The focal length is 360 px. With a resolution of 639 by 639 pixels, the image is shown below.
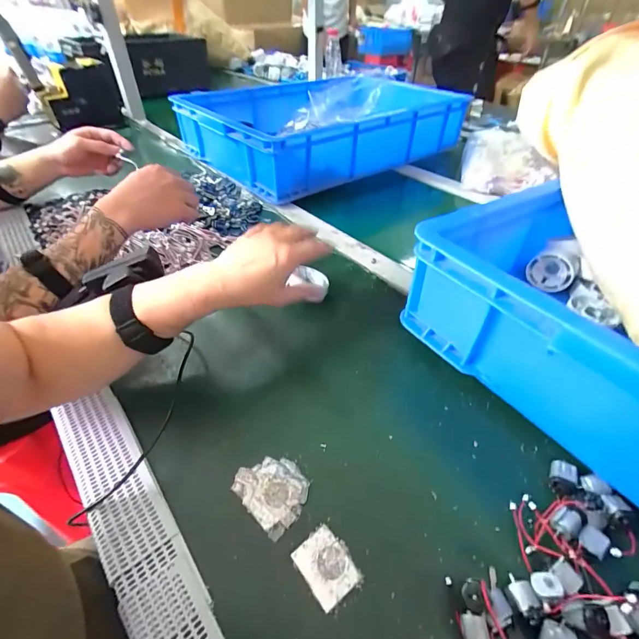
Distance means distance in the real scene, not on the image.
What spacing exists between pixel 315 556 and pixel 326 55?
216.9 cm

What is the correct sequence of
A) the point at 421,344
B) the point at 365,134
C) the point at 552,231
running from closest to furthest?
the point at 421,344 < the point at 552,231 < the point at 365,134

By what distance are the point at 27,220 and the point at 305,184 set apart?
52.3 cm

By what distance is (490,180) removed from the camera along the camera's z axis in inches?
27.64

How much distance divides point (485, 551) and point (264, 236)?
33.7 cm

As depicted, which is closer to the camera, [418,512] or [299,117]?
[418,512]

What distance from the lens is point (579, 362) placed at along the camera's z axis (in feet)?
0.855

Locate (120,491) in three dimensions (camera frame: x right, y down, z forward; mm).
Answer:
(-176, 153, 316)

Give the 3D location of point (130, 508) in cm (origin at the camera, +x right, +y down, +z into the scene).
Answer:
(-16.3, 16.3, 30.8)

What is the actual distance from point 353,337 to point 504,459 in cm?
20.4

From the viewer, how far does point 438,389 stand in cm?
38.0

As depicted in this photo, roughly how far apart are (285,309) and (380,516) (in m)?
0.275

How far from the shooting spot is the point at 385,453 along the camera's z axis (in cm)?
34.4

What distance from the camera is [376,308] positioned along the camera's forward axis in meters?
0.463

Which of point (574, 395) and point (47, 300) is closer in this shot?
point (574, 395)

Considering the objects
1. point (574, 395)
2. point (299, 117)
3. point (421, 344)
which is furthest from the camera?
point (299, 117)

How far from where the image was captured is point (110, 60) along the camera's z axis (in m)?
1.034

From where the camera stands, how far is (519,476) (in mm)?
318

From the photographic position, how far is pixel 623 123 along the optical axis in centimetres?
49.4

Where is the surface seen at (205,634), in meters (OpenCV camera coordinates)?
(-0.080, 0.222, 0.251)

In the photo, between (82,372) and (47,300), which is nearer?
(82,372)

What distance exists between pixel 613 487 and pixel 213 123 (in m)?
0.798

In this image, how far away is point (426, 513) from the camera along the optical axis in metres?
0.302
